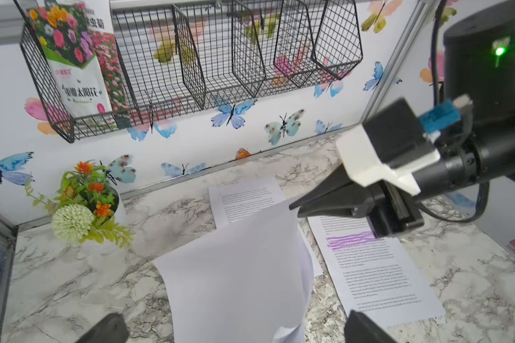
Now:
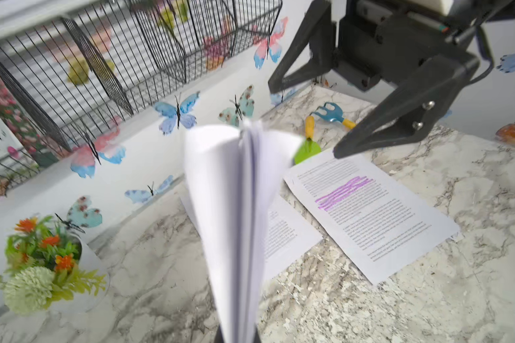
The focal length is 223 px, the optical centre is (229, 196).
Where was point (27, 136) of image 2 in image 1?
[115, 100]
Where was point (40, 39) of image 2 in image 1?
[149, 17]
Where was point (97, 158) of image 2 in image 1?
[151, 127]
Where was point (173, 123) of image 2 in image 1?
[224, 119]
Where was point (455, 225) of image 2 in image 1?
[442, 309]
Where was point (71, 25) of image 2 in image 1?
[178, 14]
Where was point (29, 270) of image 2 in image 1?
[77, 206]
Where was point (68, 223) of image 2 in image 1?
[107, 172]
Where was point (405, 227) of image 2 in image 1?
[398, 294]
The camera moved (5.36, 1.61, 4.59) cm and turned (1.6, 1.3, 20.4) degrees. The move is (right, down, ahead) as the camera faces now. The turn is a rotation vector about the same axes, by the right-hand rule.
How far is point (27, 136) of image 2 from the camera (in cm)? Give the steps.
Same point in image 1: (115, 100)
Lens distortion: small, but non-square pixels can throw off triangulation
Depth by eye ≈ 30.2 cm
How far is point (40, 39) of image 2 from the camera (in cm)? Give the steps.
Same point in image 1: (149, 17)
Lens distortion: small, but non-square pixels can throw off triangulation
Depth by eye ≈ 35.4 cm
